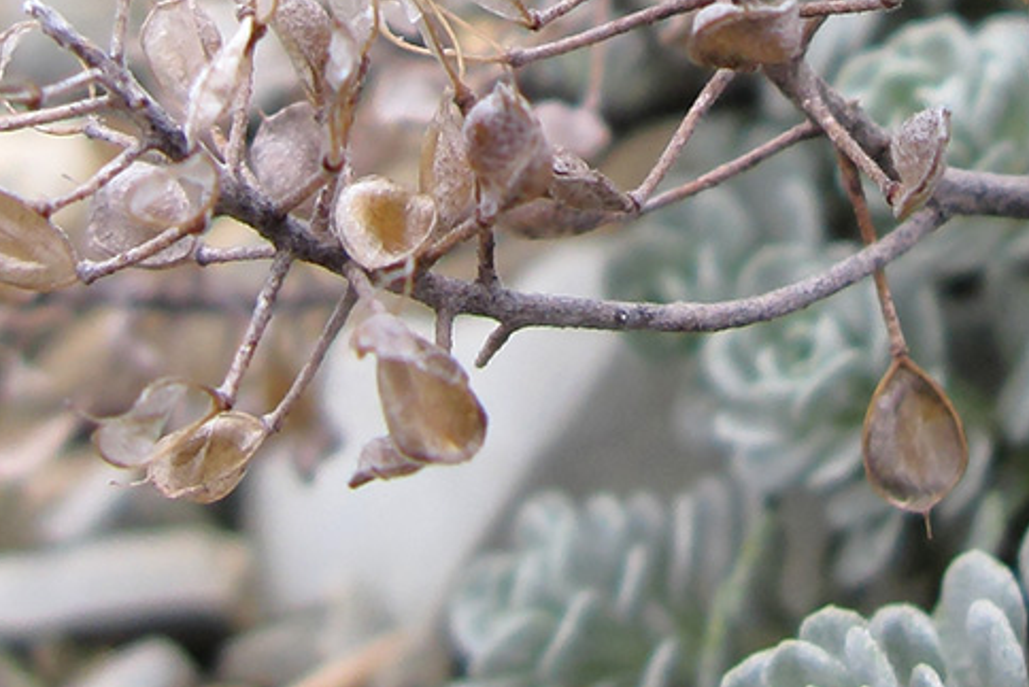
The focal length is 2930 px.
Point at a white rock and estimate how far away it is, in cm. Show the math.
Pixel: (464, 503)
Opposite edges: (264, 571), (651, 362)
Span in the image = sqrt((651 - 264)^2 + (571 - 362)^2) = 440 px
Real span ≈ 2.2 cm
Distance from the camera = focal length * real span / span in the image = 2930 * 2.2 / 440 = 14.7 cm
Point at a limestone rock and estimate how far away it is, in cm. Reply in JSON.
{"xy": [96, 588], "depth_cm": 15.5}
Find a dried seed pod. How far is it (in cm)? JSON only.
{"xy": [422, 390], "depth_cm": 9.6}
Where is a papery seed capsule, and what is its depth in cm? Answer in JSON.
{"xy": [913, 439], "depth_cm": 10.4}
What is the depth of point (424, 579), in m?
0.150
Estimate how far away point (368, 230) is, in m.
0.098
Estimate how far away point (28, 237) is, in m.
0.098
